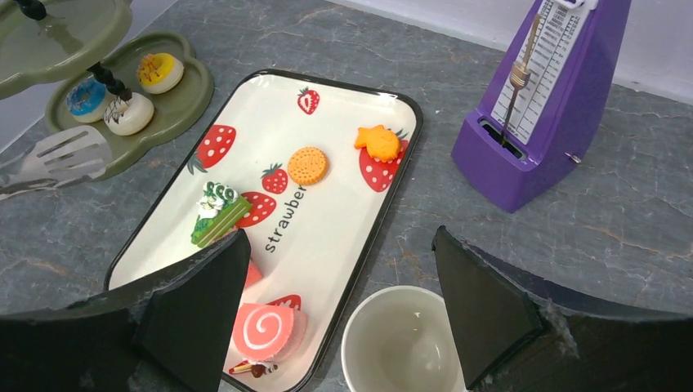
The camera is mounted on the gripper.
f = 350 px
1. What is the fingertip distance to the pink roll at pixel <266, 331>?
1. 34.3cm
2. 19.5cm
2
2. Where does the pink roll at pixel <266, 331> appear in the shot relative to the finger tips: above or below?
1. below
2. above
1
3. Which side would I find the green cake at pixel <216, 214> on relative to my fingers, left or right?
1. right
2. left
2
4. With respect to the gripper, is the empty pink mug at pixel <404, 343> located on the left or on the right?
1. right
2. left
1
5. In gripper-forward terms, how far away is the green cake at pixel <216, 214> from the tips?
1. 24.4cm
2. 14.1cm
2
